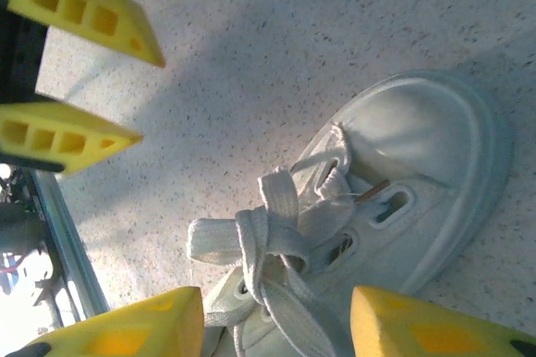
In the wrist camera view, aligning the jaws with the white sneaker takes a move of 6 cm right and 1 cm up.
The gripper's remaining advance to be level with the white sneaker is 8 cm.
